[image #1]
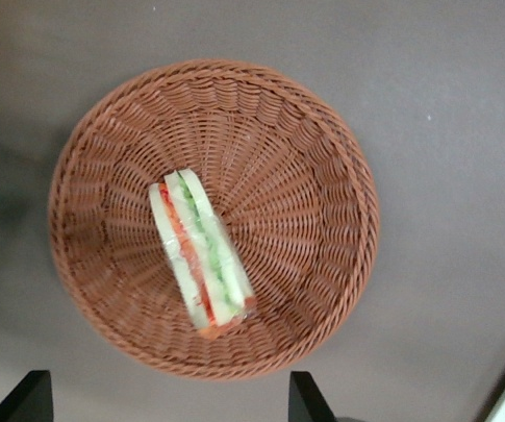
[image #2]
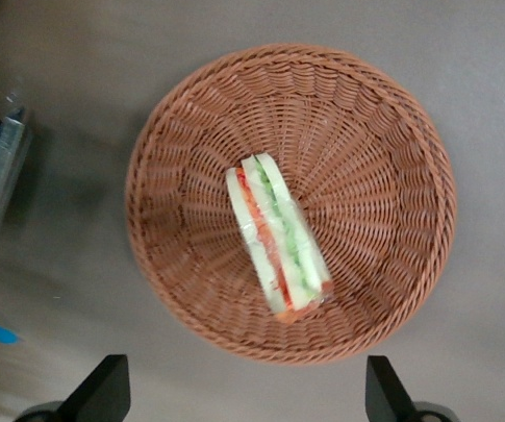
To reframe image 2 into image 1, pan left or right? Right.
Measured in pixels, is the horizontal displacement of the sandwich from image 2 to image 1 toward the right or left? Left.
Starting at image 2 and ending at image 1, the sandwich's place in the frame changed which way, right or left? Left.
